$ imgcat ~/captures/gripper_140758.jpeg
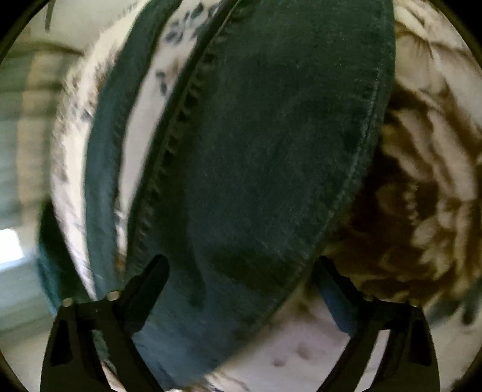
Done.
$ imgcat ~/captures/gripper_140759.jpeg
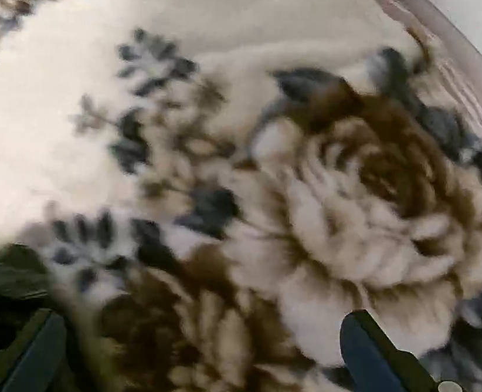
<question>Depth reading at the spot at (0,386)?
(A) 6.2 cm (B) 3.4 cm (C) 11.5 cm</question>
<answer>(A) 6.2 cm</answer>
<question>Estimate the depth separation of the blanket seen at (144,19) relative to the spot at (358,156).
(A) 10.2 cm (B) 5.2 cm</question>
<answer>(B) 5.2 cm</answer>
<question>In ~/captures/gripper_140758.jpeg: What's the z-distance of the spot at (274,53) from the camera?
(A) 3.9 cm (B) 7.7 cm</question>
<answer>(B) 7.7 cm</answer>
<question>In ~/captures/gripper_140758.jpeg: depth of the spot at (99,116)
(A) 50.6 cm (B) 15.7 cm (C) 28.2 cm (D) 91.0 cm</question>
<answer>(B) 15.7 cm</answer>
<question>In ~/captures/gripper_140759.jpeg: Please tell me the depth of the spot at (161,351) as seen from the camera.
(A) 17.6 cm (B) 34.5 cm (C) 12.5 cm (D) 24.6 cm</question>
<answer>(D) 24.6 cm</answer>
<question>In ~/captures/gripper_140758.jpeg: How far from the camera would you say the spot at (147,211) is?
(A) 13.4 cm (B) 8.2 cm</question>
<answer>(A) 13.4 cm</answer>
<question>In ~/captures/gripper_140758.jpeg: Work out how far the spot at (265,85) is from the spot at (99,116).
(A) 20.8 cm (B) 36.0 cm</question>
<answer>(A) 20.8 cm</answer>
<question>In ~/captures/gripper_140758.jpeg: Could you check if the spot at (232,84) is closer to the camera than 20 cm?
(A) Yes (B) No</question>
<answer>(A) Yes</answer>
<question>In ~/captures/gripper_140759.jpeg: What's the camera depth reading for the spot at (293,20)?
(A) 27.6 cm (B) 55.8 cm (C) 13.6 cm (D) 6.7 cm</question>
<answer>(A) 27.6 cm</answer>
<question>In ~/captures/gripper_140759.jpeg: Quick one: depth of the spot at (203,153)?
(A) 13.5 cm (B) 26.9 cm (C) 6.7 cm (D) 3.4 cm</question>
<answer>(B) 26.9 cm</answer>
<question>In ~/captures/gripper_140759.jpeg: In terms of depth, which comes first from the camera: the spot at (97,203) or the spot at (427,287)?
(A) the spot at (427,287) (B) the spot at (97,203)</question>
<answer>(A) the spot at (427,287)</answer>
